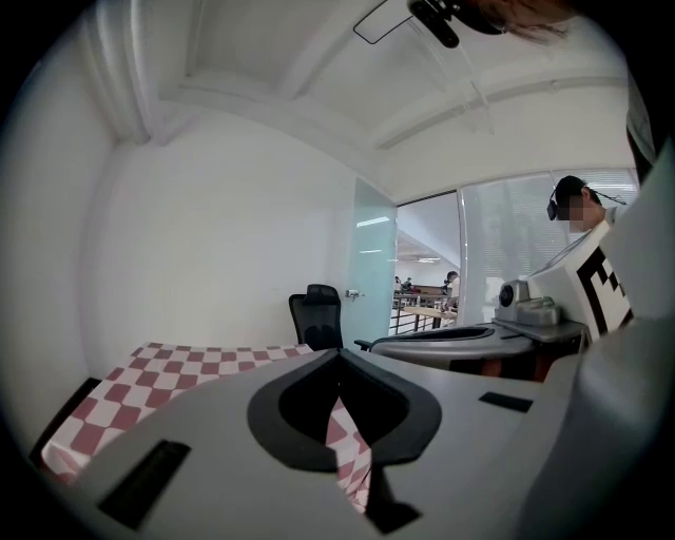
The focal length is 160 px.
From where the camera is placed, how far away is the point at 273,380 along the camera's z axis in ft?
0.20

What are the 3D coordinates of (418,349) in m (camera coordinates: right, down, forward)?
(0.047, 0.045, 0.081)

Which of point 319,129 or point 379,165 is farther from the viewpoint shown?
point 379,165

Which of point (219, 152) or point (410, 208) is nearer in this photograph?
point (219, 152)

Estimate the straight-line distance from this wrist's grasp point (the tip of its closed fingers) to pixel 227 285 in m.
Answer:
1.25

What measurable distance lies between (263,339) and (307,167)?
64.92 inches

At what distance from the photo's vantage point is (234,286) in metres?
1.08

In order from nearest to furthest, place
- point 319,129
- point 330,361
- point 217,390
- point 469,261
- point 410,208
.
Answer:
point 217,390 < point 330,361 < point 469,261 < point 319,129 < point 410,208

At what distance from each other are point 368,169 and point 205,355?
107.70 inches

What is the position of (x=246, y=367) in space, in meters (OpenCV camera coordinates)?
(-0.341, 0.363, 0.500)

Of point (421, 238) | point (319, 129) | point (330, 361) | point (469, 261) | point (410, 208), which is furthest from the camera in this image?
point (421, 238)

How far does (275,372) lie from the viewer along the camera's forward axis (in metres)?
0.07

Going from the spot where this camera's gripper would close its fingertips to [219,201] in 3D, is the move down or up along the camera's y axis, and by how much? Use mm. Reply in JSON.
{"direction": "up", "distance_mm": 574}

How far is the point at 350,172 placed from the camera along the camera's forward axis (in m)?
1.75

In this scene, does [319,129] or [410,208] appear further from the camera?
[410,208]

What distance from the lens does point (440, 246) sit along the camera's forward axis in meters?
2.48

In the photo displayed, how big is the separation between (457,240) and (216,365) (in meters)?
2.98

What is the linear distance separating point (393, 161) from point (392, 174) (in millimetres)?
248

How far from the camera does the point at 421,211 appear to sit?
2.28 meters

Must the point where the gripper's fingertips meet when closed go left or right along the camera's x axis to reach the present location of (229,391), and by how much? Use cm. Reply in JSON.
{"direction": "left", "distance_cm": 5.1}

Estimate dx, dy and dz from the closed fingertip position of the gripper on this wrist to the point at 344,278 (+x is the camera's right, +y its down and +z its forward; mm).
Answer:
(66, 25, 1501)

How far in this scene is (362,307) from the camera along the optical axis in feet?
5.77

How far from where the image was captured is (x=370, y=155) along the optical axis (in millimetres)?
2219

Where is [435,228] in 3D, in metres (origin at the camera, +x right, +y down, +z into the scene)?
(1.603, -0.704, 2.328)

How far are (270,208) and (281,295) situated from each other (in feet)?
2.44

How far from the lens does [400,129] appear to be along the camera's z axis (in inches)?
71.04

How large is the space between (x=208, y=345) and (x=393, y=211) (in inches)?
101.09
